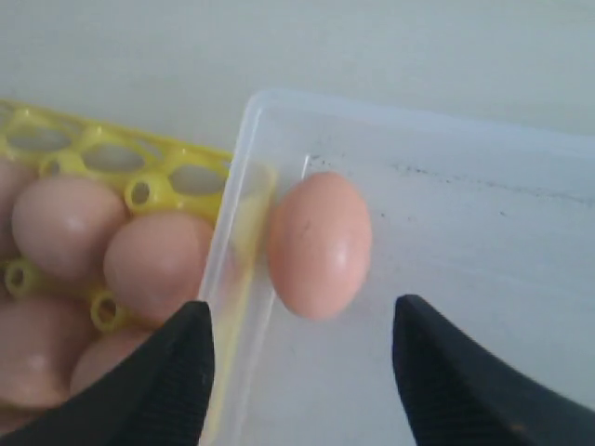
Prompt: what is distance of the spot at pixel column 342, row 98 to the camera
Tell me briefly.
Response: Approximately 220 mm.

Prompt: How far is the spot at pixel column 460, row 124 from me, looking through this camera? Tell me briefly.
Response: It's about 150 mm away.

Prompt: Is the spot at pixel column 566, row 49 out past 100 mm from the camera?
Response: Yes.

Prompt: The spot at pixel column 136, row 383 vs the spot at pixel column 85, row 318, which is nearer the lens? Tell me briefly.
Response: Closer: the spot at pixel column 136, row 383

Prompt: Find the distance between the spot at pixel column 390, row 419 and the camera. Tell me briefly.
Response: Approximately 193 mm.

